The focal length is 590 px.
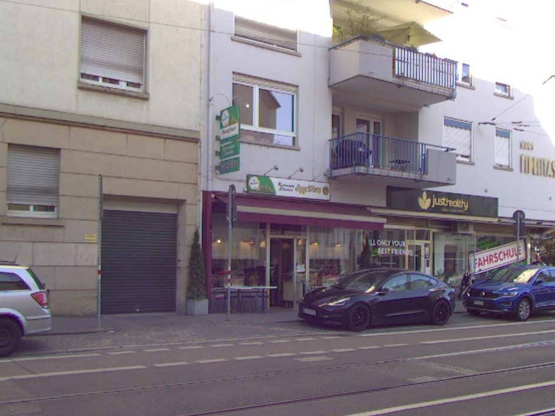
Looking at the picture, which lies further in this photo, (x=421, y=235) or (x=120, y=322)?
(x=421, y=235)

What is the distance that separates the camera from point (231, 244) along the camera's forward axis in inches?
690

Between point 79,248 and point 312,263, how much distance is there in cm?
942

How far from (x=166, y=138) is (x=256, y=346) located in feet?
23.8

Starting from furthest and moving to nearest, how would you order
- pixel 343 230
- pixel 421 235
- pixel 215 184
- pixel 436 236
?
1. pixel 436 236
2. pixel 421 235
3. pixel 343 230
4. pixel 215 184

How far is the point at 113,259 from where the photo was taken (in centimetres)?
1491

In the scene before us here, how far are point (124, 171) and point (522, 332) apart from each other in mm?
9935

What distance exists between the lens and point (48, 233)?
13.6m

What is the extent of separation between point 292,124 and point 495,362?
36.1 feet

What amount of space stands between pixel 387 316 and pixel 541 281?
20.0 feet

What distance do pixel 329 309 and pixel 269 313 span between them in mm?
2064

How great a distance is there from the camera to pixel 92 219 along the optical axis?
14.3 metres

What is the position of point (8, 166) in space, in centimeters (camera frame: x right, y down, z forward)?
(-625, -92, 1344)

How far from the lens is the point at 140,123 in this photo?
15.0 metres

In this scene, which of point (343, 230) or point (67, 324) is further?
point (343, 230)

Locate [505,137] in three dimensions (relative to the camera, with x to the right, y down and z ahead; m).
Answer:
(9.08, -2.68, 24.21)

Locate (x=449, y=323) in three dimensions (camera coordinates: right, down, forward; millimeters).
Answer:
(4325, 2794, 14856)

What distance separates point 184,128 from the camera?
1578cm

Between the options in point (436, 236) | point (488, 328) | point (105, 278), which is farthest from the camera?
point (436, 236)

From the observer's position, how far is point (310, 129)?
60.2 feet

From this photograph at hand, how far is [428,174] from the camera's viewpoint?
1921 cm

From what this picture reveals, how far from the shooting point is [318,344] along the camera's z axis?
34.0 ft

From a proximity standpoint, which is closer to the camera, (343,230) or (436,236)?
(343,230)
